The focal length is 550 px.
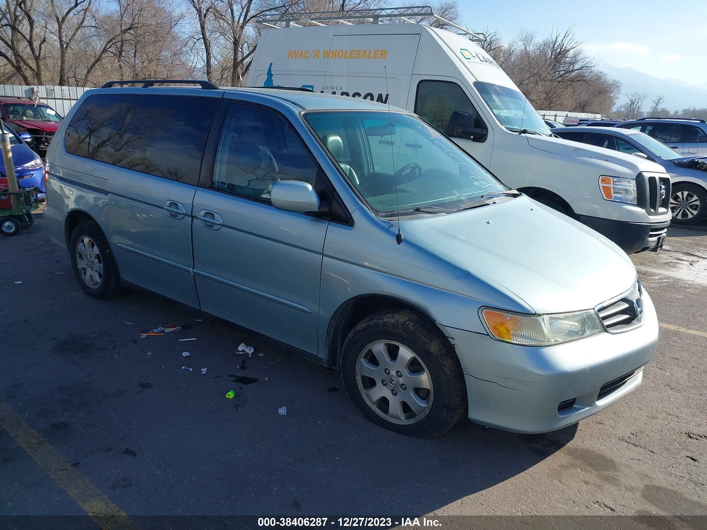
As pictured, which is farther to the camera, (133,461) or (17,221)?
(17,221)

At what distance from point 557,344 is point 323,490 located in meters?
1.40

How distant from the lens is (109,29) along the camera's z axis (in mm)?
30359

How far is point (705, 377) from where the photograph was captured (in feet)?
13.9

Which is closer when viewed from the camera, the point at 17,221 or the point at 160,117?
the point at 160,117

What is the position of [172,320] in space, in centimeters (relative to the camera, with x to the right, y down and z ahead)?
(-161, 49, 490)

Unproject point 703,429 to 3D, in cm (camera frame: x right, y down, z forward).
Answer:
(224, 105, 352)

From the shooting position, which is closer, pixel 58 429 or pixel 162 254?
pixel 58 429

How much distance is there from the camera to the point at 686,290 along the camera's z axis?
658cm

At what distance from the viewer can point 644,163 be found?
6965mm

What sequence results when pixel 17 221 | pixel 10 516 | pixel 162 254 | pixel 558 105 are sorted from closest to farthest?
pixel 10 516 → pixel 162 254 → pixel 17 221 → pixel 558 105

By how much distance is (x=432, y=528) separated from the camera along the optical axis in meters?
2.60

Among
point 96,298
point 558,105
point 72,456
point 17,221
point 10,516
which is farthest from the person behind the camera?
point 558,105

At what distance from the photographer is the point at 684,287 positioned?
6691mm

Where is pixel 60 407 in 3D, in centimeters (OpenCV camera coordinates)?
(-184, 90, 347)

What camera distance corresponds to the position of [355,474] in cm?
293

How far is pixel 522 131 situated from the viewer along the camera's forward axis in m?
7.03

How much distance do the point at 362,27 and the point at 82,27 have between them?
2875 centimetres

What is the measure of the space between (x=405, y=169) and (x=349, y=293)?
43.1 inches

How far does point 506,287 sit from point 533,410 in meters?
0.64

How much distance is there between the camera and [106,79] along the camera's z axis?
1229 inches

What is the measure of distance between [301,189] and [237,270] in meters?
0.91

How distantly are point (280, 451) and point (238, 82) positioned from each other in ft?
89.9
